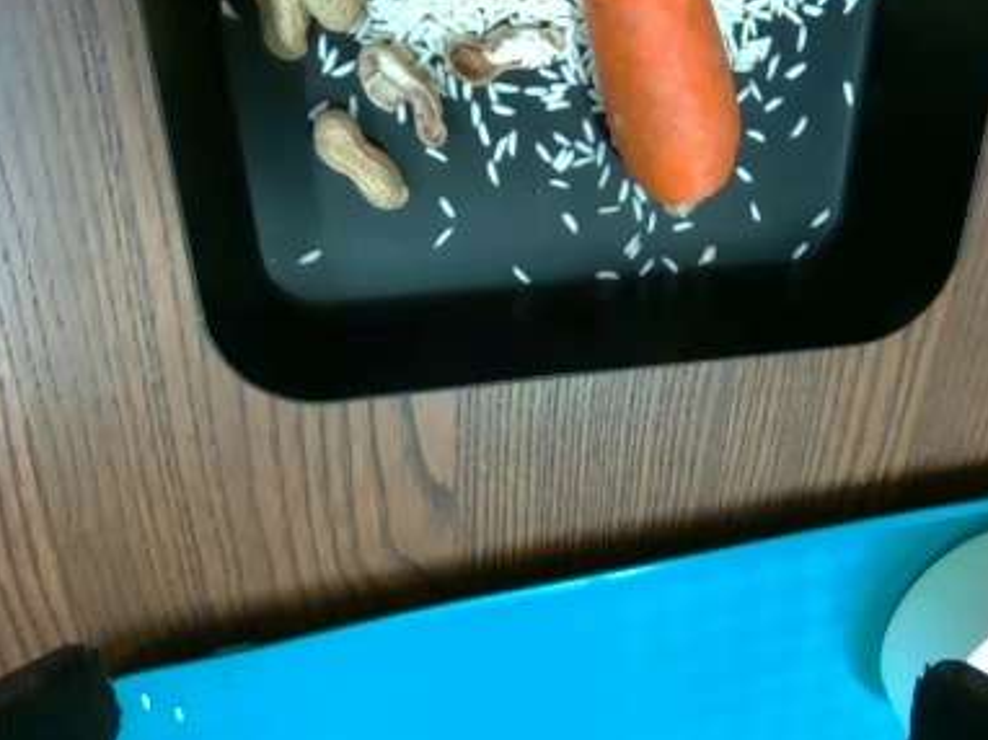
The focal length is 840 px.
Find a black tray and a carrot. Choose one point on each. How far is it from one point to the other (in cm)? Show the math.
Black tray: pixel (404, 316), depth ≈ 22.9 cm
Carrot: pixel (658, 42), depth ≈ 18.7 cm
Gap across the image ≈ 8.4 cm
Depth gap = 22.9 - 18.7 = 4.2 cm
Total distance = sqrt(gap across the image^2 + depth gap^2) = sqrt(8.4^2 + 4.2^2) = 9.4 cm
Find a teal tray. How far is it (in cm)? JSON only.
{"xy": [634, 712], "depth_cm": 32.2}
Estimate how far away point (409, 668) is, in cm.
29.0
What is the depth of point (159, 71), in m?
0.163
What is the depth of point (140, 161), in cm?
20.5
